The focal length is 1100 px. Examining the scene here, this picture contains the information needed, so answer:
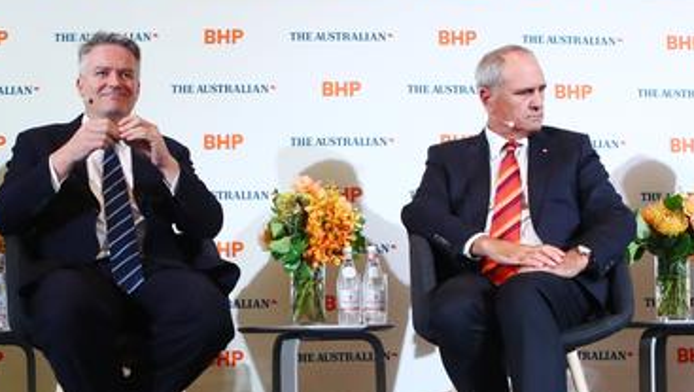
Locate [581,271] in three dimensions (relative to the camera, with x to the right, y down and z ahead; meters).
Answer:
(0.66, 0.21, 3.11)

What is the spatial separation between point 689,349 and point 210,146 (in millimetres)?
2112

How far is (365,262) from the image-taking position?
168 inches

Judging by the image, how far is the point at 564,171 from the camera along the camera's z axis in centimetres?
344

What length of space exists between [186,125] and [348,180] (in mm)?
694

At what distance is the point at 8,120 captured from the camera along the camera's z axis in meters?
4.42

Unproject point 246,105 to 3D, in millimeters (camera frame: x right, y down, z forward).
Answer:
(-407, -369, 4473)

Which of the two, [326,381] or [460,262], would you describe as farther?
[326,381]

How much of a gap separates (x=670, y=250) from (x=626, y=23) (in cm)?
112

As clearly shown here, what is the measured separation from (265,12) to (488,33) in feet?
3.02

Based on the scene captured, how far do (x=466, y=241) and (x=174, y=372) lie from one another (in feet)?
3.03

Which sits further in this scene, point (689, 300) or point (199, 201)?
point (689, 300)

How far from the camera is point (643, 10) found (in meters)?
4.60

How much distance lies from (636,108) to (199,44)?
181cm

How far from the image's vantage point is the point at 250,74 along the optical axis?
14.7 feet

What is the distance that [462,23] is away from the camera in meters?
4.53

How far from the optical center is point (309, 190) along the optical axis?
12.3 feet

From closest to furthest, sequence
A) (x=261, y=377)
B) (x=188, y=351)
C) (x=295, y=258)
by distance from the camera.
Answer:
(x=188, y=351) → (x=295, y=258) → (x=261, y=377)

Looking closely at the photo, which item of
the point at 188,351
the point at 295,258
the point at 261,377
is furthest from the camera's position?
the point at 261,377

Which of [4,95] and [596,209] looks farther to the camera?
[4,95]

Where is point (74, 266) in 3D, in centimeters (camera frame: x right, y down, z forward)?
(-80, 21, 324)

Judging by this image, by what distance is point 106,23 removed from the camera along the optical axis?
14.7 ft

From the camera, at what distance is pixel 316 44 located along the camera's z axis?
4.51 m
